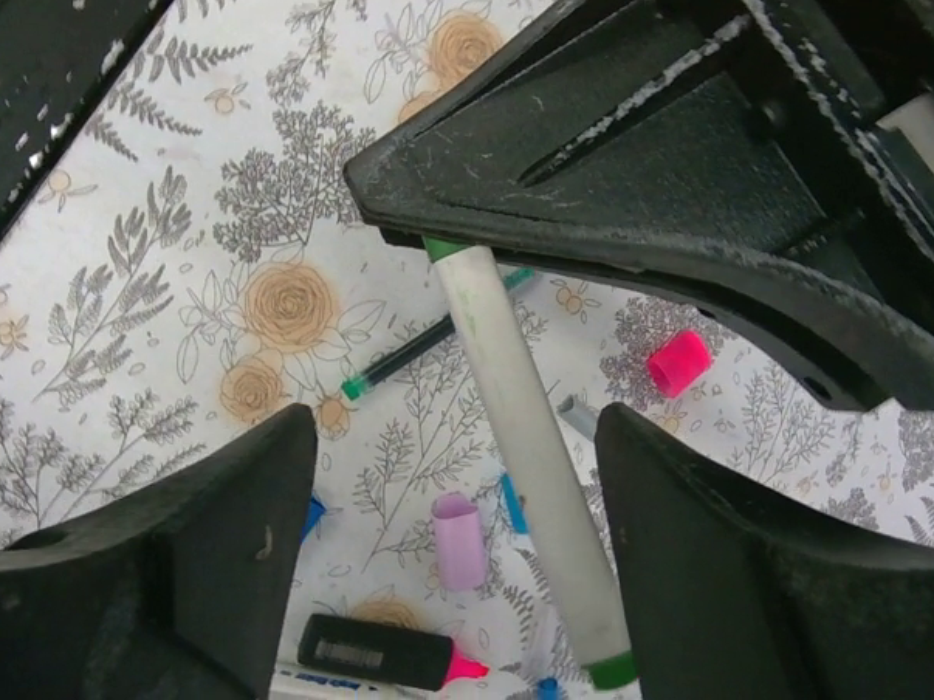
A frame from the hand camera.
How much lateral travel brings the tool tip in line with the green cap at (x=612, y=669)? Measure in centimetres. 3.1 right
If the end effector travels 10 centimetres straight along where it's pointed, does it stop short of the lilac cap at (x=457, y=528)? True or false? False.
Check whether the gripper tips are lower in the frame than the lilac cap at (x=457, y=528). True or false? False.
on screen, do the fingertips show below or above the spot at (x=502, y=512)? Above.
